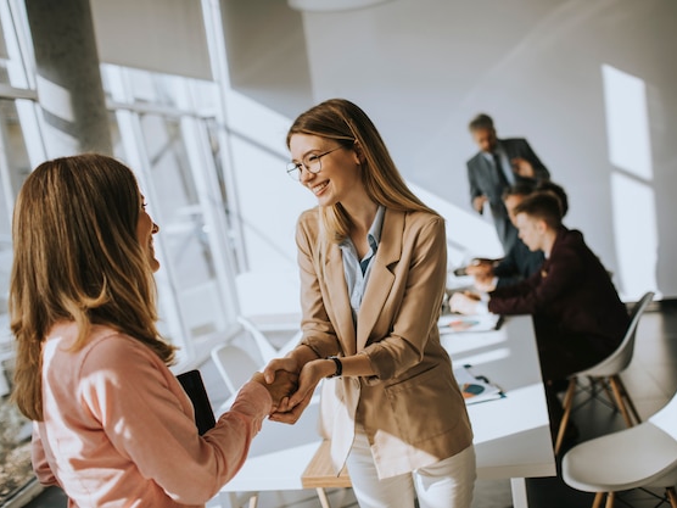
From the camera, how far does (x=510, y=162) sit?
21.0 ft

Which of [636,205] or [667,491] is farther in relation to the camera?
[636,205]

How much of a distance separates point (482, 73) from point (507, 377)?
4587 mm

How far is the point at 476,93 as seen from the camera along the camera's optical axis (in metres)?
6.60

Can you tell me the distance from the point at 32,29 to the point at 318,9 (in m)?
1.76

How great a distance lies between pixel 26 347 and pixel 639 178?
20.6ft

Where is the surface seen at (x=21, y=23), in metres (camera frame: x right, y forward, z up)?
(-1.92, 4.00, 1.40)

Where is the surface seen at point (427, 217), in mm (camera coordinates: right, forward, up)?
(224, 1624, 91)

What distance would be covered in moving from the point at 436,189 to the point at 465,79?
1.15 meters

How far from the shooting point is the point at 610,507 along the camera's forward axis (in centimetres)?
219

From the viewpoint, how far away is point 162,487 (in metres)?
1.10

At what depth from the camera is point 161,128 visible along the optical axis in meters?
6.42

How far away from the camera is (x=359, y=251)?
5.72 feet

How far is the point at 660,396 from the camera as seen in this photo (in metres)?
4.15

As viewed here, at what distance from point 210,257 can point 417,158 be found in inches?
98.2

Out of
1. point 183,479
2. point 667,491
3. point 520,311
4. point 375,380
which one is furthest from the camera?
point 520,311

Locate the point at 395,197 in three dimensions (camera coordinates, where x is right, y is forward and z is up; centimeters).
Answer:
(14, 164, 14)

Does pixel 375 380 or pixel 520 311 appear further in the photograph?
pixel 520 311

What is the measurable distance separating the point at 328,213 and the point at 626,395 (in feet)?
8.19

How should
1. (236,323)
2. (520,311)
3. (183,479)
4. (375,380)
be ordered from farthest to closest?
(236,323) → (520,311) → (375,380) → (183,479)

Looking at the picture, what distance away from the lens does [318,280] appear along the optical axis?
179cm

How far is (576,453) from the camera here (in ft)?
8.05
